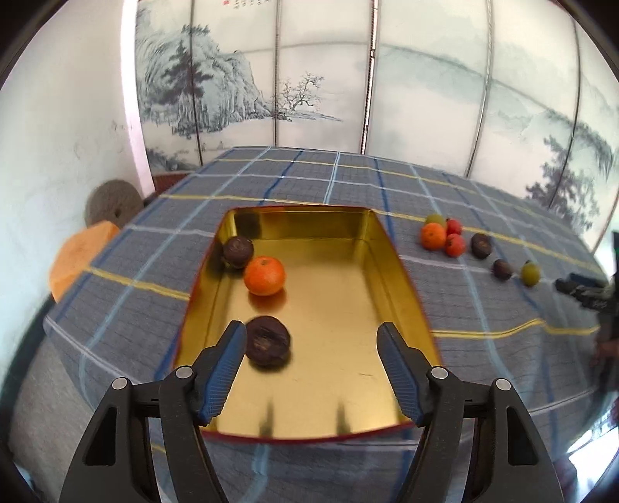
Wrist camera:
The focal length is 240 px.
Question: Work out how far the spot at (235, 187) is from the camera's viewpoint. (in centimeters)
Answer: 42.8 cm

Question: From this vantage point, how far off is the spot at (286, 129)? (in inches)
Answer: 41.9 in

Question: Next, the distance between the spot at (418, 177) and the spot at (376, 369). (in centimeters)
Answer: 50.9 cm

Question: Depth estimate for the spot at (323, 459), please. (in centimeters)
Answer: 12.3 cm

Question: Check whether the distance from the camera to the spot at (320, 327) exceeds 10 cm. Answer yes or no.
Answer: yes

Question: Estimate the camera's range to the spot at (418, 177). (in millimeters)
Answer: 527 mm

